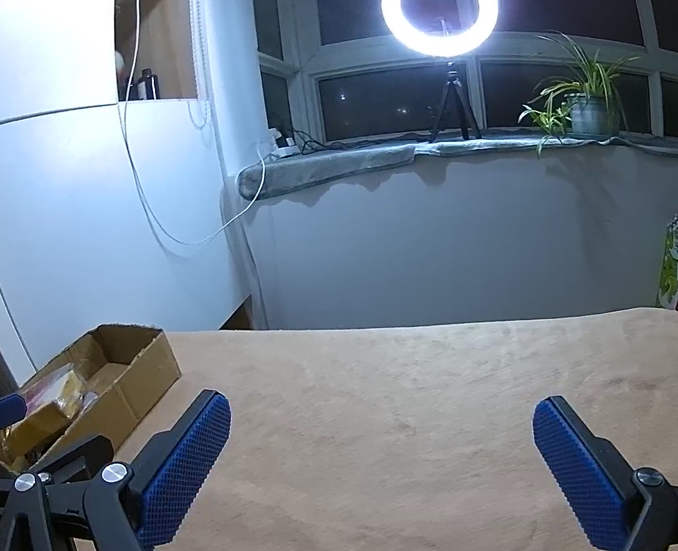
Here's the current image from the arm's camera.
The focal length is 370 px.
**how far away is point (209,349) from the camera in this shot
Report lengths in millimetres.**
472 mm

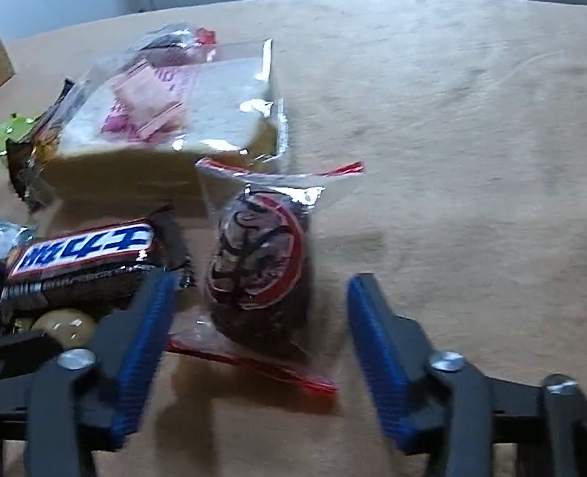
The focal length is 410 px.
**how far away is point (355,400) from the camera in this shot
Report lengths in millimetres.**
116 mm

